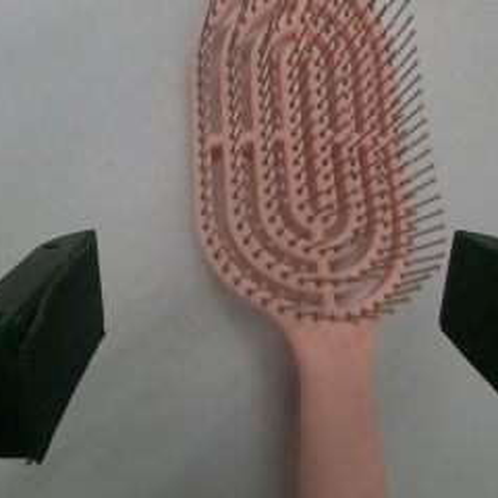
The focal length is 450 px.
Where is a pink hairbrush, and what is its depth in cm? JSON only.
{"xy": [318, 227], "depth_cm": 14.3}
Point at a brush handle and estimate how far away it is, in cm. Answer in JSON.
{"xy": [341, 449], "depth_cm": 12.3}
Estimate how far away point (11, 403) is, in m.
0.066
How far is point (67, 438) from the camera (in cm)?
13.2
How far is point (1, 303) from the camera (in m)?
0.068
